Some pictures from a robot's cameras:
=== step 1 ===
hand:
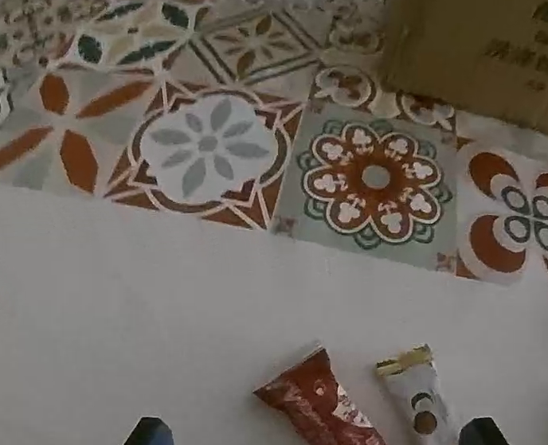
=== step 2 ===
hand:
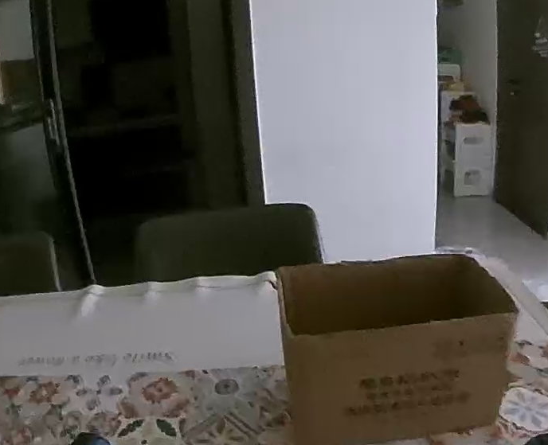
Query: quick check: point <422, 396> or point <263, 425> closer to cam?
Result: Point <422, 396> is closer.
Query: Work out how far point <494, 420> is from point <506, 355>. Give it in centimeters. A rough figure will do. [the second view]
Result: Roughly 9 centimeters in a straight line.
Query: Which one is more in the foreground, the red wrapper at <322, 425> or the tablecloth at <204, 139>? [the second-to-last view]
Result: The red wrapper is in front.
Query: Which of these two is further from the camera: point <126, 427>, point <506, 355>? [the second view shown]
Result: That would be point <126, 427>.
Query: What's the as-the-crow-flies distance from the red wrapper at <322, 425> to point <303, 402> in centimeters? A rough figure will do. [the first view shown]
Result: Around 1 centimeter.
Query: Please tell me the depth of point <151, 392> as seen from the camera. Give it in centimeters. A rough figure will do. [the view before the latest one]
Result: 18 centimeters or so.
